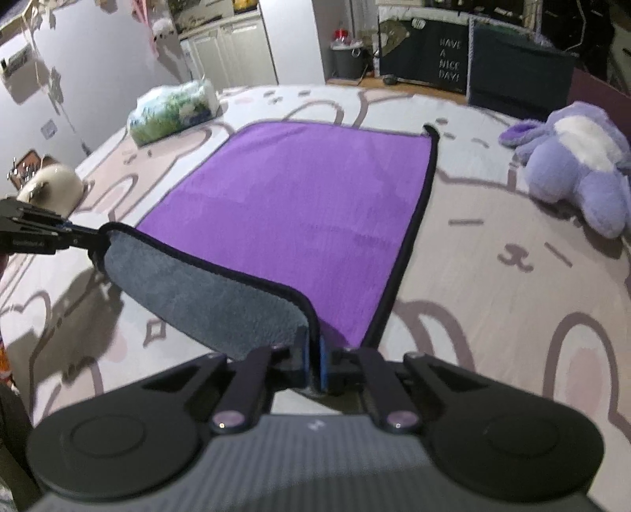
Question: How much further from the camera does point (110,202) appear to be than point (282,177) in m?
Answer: 0.062 m

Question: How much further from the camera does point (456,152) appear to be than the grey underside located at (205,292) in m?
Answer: 0.114 m

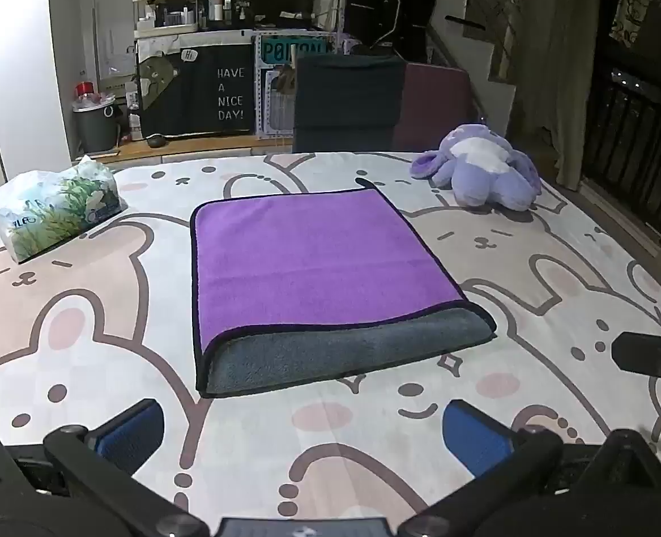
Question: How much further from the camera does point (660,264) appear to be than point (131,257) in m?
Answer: 1.572 m

